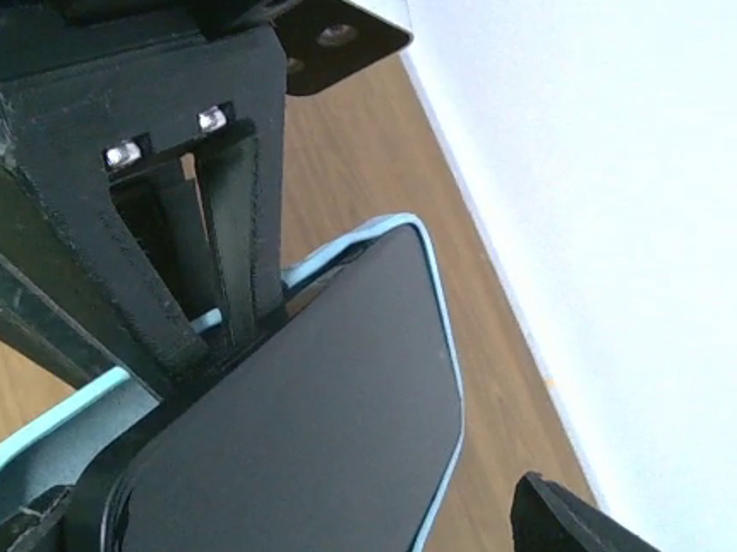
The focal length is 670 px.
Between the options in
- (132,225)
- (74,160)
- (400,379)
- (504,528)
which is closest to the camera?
(74,160)

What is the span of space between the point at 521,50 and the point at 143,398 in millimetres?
499

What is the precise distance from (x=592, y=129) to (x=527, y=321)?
0.160m

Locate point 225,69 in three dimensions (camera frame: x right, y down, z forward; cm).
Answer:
(-2.5, -3.5, 11.4)

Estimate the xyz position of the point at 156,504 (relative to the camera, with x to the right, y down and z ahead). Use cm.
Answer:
(-2.7, 2.9, 8.3)

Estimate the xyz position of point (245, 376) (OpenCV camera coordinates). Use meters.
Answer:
(-0.020, 0.016, 0.108)

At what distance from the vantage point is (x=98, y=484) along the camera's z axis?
0.077 meters

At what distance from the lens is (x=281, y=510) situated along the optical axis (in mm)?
111

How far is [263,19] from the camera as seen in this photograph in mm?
120

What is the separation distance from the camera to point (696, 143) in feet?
1.518

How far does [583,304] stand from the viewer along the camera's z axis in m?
0.541

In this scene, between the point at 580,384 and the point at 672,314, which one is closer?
the point at 672,314

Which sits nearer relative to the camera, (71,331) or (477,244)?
(71,331)

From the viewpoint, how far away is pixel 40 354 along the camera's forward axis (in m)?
0.116

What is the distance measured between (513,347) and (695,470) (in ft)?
0.498

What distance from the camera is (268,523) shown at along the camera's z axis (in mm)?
106

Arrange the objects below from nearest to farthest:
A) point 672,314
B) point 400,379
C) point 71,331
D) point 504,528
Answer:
1. point 71,331
2. point 400,379
3. point 504,528
4. point 672,314

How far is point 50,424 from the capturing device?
0.093 metres

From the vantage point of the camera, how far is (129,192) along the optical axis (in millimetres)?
138

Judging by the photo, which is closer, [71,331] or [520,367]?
[71,331]

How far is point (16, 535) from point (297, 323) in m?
0.064
